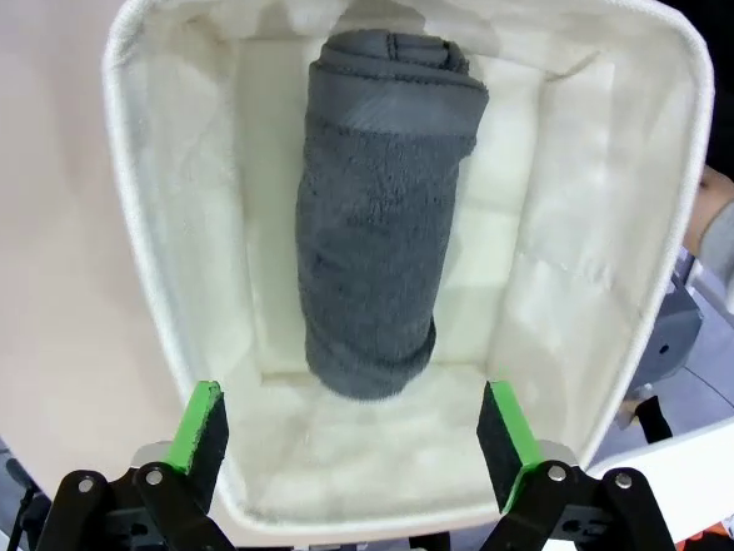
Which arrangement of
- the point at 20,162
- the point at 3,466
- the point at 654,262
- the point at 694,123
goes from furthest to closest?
the point at 3,466, the point at 20,162, the point at 654,262, the point at 694,123

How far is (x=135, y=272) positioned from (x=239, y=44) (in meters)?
0.164

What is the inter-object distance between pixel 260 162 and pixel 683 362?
154.9 cm

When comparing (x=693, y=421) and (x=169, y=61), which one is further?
(x=693, y=421)

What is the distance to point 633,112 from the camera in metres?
0.177

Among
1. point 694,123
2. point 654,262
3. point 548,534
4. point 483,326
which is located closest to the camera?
point 548,534

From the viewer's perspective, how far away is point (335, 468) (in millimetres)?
266

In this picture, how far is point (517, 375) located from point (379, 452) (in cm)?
11.2

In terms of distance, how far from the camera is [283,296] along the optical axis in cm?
29.7

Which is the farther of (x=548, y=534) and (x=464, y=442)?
(x=464, y=442)

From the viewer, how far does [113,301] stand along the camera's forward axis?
28.7 centimetres

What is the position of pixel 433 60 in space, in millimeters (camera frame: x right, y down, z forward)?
(27, -88, 170)

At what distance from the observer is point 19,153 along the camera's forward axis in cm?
22.3

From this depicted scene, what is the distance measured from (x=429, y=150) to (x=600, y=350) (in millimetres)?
142

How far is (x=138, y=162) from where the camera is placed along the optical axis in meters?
0.131

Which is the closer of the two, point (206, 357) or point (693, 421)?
point (206, 357)

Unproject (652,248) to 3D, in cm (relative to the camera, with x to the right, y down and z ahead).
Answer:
(13.2, -1.3, 18.1)

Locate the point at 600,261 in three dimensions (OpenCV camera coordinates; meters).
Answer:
(0.124, -0.008, 0.219)

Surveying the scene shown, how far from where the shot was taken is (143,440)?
0.365 meters

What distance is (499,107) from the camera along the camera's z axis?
243 millimetres

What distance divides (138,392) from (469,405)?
0.265 metres

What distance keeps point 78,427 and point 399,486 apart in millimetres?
309

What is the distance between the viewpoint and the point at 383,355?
0.236 meters
